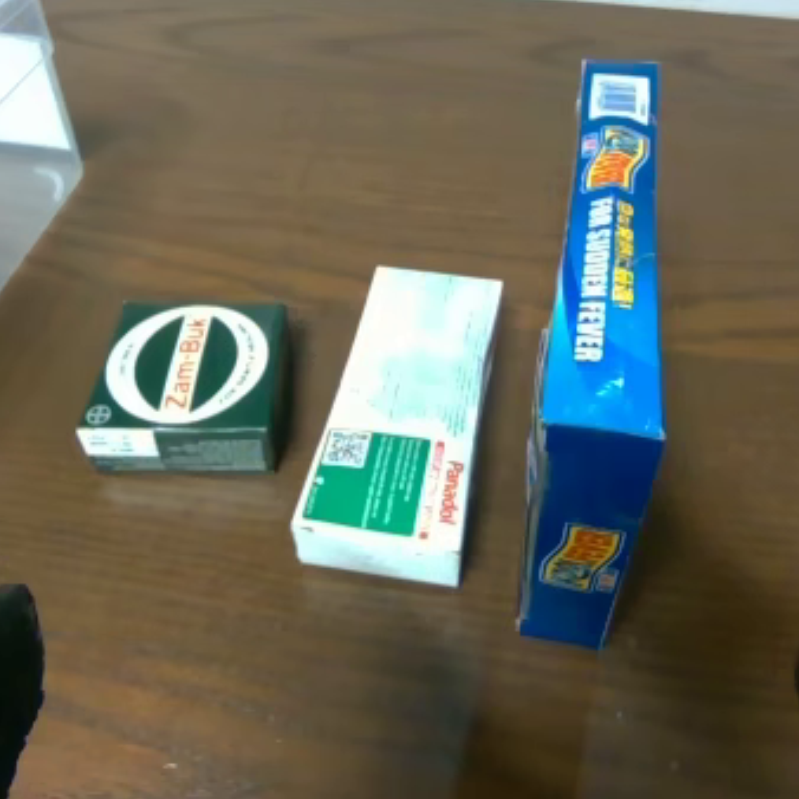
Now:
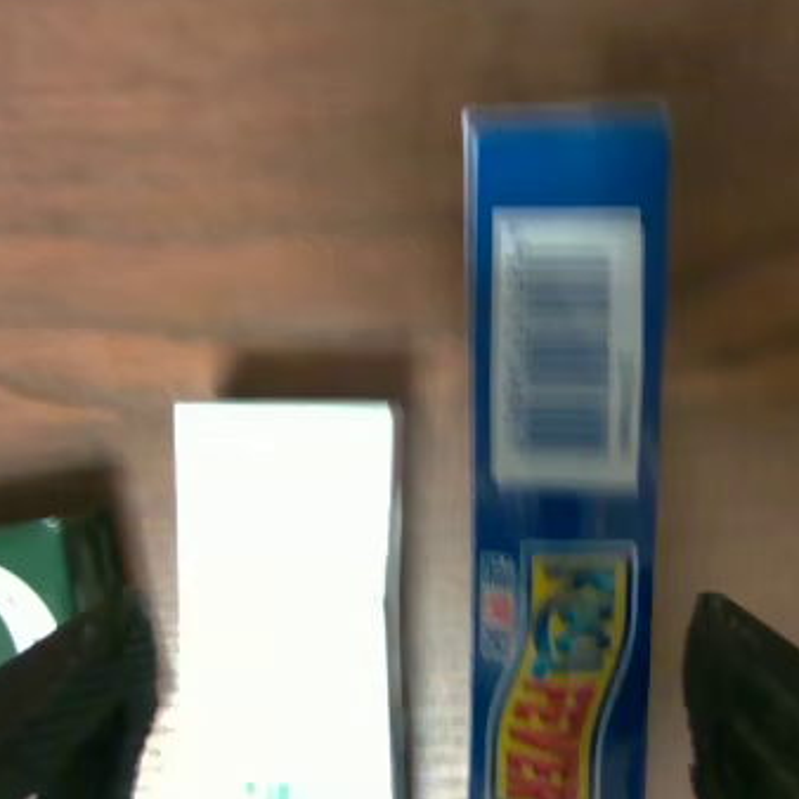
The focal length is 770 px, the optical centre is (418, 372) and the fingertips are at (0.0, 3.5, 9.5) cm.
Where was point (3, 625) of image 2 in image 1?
[231, 337]
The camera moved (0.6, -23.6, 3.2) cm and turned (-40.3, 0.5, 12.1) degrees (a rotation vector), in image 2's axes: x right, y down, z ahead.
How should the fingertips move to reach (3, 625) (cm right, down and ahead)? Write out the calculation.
In image 1: (231, 337)
Lens distortion: small
Without the rotation = (231, 337) rotated by (40.3, -0.5, -12.1) degrees = (84, -272)
Disparity in y = -272 - 625 = -897 px
Pixels from centre = -272 - 372 = -644 px
Depth = (focal length · move down - pixels from centre · move ahead) / disparity = (770 · (-23.6) - (-644) · 3.2) / (-897) = (-18172 - (-2060.8)) / (-897) = -16111.2 / (-897) = 18.0 cm
Right of the camera ≈ -9.9 cm
Down from the camera ≈ 5.9 cm
From the fingertips = (right, down, depth) - fingertips = (-9.9, 5.9, 18.0) - (0.0, 3.5, 9.5) = (-9.9, 2.4, 8.5) cm
Between the fingers? no
